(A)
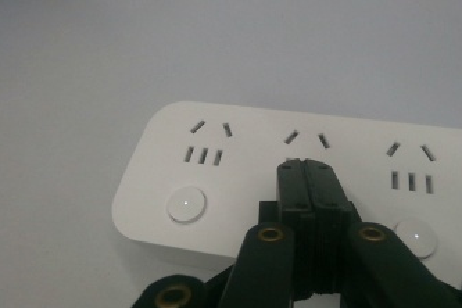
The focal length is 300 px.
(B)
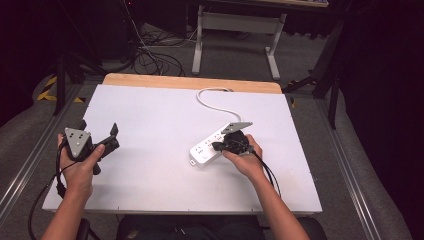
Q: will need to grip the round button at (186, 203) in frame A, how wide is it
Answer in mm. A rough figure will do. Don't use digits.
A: fifteen millimetres
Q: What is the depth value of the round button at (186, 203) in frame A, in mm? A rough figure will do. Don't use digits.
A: one hundred sixteen millimetres
